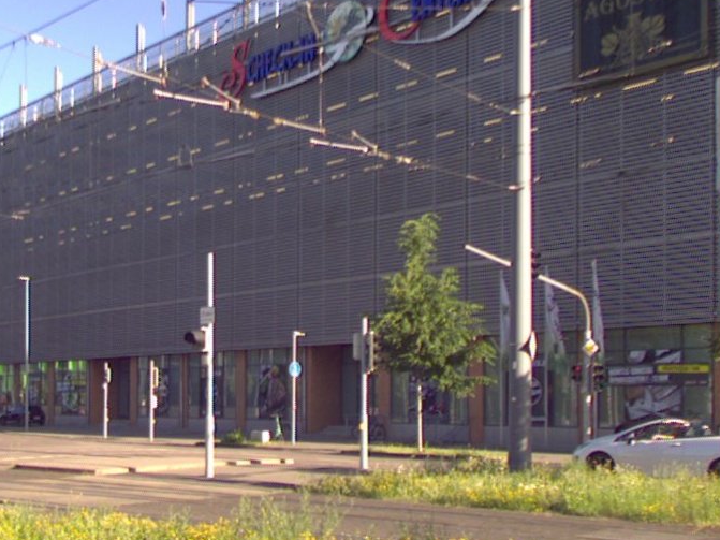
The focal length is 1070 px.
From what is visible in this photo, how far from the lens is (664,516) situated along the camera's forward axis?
15.4 m

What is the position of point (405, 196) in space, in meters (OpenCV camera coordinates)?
(1.85, -3.20, 50.99)

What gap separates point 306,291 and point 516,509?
128 ft

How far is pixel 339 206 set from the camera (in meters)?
53.7

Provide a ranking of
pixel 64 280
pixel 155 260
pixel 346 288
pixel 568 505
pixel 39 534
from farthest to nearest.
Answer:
pixel 64 280
pixel 155 260
pixel 346 288
pixel 568 505
pixel 39 534

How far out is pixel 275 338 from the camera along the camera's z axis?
5653 centimetres

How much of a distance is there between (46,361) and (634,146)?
45.7m

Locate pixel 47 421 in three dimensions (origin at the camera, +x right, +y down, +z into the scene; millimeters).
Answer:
(-22231, 10373, 73616)

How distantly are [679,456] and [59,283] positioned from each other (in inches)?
2239

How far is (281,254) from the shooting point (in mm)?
57460

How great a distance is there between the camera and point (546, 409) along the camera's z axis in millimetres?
45516

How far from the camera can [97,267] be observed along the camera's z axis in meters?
69.6

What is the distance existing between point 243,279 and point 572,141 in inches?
835

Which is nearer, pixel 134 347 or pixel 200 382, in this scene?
pixel 200 382

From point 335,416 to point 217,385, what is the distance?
26.6 ft

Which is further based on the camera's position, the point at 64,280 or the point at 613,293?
the point at 64,280

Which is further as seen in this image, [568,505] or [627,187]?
[627,187]

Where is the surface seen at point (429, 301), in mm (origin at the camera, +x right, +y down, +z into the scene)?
(2272, 1092, 38643)

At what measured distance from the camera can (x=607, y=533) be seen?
14.5 m

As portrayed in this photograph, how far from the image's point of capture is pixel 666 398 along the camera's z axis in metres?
42.1

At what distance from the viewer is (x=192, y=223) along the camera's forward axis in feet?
205

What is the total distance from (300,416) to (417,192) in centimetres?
1282

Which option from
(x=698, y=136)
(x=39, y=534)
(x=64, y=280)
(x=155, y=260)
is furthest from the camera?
(x=64, y=280)
